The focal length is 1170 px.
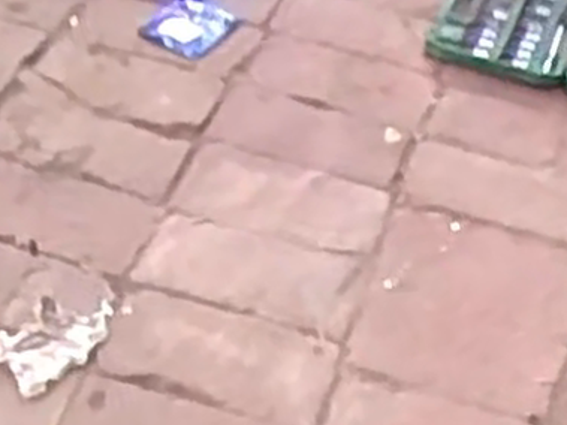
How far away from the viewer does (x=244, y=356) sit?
1213 mm

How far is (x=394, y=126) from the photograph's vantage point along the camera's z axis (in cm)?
145.5

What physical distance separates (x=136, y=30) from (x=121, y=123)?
174mm

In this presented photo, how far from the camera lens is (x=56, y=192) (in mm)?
1378

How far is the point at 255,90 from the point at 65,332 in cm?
43.9

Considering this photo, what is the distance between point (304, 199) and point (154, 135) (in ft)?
0.683

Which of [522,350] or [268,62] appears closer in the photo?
[522,350]

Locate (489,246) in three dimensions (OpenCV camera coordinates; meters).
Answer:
(0.234, 0.038, 1.320)

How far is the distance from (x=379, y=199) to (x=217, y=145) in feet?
0.678

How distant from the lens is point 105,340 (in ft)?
3.993

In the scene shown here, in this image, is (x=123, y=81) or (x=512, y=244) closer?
(x=512, y=244)

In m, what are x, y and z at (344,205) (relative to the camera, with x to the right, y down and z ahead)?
(0.071, -0.008, 1.369)

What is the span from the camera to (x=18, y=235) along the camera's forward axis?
132.7 centimetres

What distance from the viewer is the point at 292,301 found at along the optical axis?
1.264 metres

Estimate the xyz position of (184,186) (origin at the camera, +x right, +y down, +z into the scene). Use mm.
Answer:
(-113, -31, 1382)

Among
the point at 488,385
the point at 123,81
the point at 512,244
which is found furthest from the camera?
the point at 123,81

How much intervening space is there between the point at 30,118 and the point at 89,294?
30.3 cm

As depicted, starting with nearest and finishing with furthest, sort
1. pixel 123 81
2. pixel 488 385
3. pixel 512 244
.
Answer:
pixel 488 385 < pixel 512 244 < pixel 123 81

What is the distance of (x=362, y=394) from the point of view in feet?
3.880

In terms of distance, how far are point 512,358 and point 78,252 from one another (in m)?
0.484

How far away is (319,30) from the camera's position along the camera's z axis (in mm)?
1593

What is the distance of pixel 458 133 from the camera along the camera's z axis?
1453 mm

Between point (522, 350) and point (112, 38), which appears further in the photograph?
point (112, 38)
